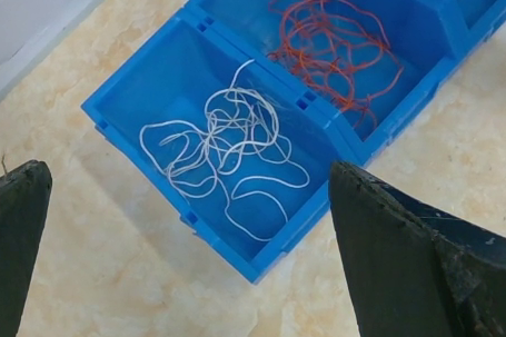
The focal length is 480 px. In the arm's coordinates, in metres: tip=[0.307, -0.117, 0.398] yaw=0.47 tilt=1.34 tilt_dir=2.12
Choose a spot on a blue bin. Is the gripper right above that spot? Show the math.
Blue bin: pixel (184, 65)
Spot straight below the gripper: (310, 291)
Error right in the image ≈ -0.109 m
Error up in the image ≈ 0.242 m
Image right, in the arm's axes = (cos(yaw), sin(yaw)) = (cos(0.47), sin(0.47)) = (0.892, 0.453)
Image up, in the arm's axes = (-sin(yaw), cos(yaw)) = (-0.453, 0.892)
Move = error right × image right + error up × image up = -0.109 × (0.892, 0.453) + 0.242 × (-0.453, 0.892) = (-0.207, 0.166) m
Target = tip + move = (0.307, -0.117) + (-0.207, 0.166) = (0.100, 0.049) m
Length of the move = √((-0.207)² + 0.166²) = 0.265 m
Lined up (within 0.02 m)? 0.265 ≥ 0.02, so no
